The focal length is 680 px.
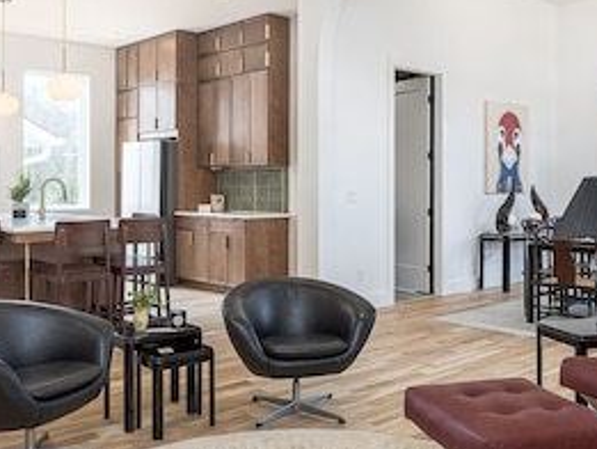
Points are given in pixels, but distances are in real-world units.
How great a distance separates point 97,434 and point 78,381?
0.57 meters

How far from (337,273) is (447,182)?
1956 mm

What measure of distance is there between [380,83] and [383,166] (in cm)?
80

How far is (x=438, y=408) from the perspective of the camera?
8.02 ft

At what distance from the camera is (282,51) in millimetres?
7089

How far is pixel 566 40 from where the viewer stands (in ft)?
28.1

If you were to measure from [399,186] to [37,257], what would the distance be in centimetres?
409

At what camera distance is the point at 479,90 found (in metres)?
7.61

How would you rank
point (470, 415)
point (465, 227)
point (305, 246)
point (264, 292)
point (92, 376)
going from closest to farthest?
1. point (470, 415)
2. point (92, 376)
3. point (264, 292)
4. point (305, 246)
5. point (465, 227)

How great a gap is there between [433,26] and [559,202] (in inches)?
124

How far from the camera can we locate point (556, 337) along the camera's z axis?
3314mm

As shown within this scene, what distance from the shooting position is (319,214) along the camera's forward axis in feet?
18.8

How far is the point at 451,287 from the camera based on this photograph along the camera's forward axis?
7.39m

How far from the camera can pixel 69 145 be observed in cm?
871

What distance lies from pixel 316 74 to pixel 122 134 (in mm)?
4110

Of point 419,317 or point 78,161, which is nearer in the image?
point 419,317

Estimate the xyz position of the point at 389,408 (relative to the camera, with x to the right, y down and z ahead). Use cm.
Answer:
(49, 97, 369)

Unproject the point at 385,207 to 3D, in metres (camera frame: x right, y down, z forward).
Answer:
(0.84, -0.18, 6.57)

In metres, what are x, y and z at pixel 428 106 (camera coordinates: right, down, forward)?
(1.41, -1.29, 7.27)

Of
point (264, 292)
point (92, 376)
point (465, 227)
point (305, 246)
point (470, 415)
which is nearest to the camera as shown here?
point (470, 415)

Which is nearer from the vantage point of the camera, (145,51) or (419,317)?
(419,317)

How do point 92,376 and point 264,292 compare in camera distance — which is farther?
point 264,292

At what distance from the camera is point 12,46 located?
8058mm
